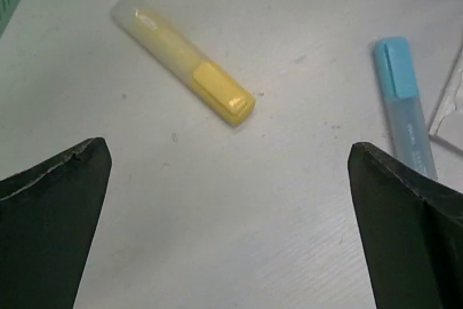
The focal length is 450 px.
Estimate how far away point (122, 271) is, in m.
0.288
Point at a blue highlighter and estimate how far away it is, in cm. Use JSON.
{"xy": [392, 55], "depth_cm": 30.7}
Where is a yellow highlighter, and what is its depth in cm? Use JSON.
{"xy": [149, 28], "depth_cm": 30.6}
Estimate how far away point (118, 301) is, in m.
0.285
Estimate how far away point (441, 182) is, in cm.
30.8
